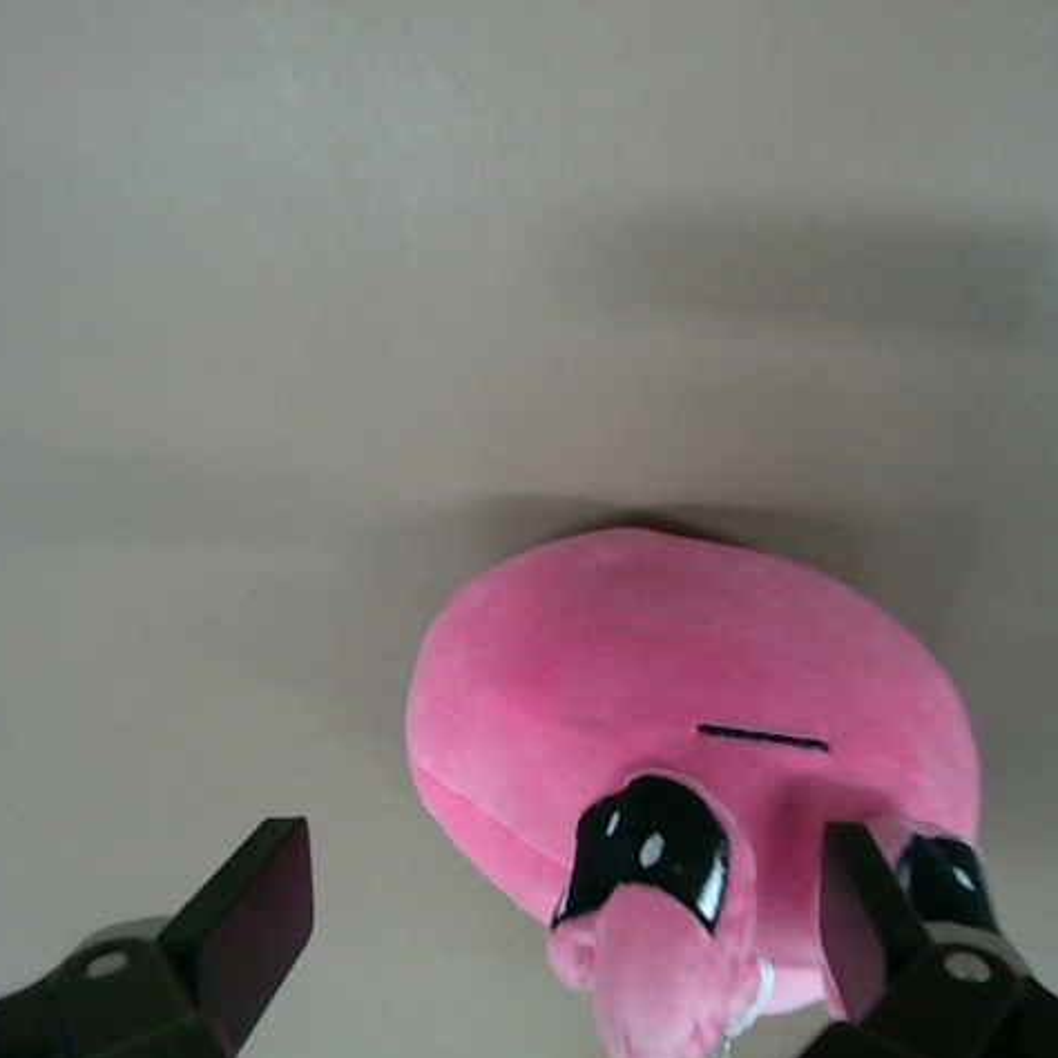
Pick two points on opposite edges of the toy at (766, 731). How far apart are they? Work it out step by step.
Actual span ≈ 13.7 cm
Opposite edges: (511, 898), (911, 637)
Apparent span = √((911 − 511)² + (898 − 637)²) = 478 px
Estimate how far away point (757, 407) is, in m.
0.309
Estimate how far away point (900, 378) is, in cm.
30.4
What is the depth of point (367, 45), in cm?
26.7
